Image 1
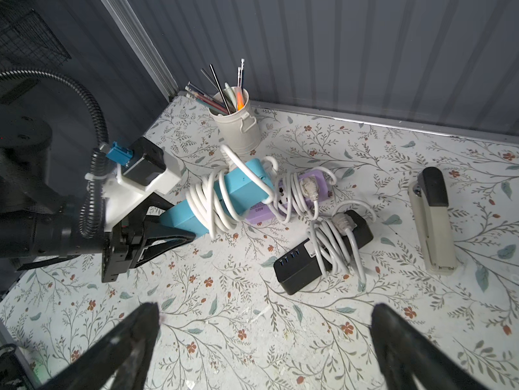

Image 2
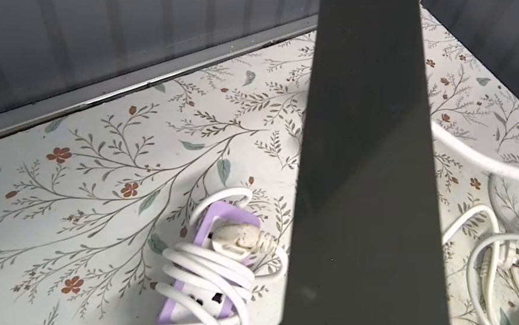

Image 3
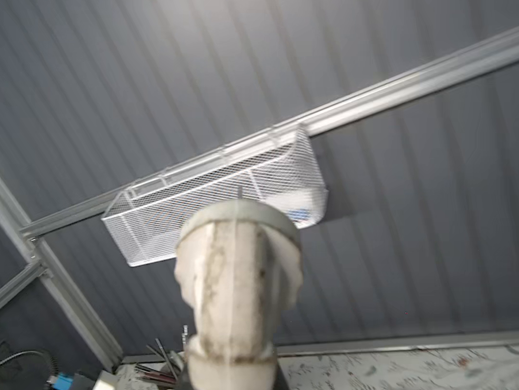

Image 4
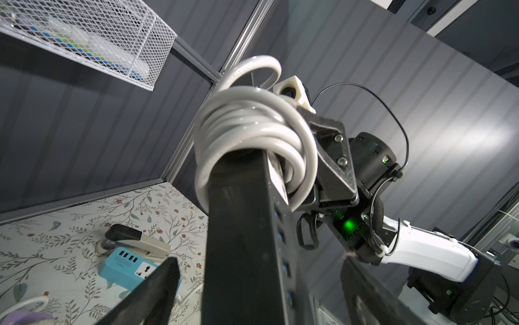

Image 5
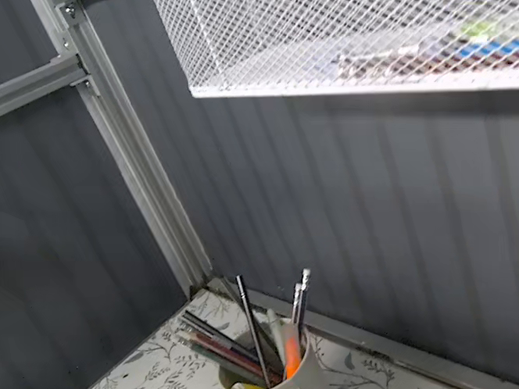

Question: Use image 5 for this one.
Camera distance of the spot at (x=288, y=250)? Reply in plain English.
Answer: It's 0.712 meters away.

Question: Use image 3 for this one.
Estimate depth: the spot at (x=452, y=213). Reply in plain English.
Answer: The depth is 0.539 meters.

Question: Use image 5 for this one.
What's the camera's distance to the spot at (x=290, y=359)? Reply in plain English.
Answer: Its depth is about 0.495 meters.

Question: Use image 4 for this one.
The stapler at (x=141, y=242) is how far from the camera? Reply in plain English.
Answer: About 0.423 meters.

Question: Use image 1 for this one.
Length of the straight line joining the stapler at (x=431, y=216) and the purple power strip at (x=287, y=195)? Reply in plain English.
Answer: ~0.218 meters

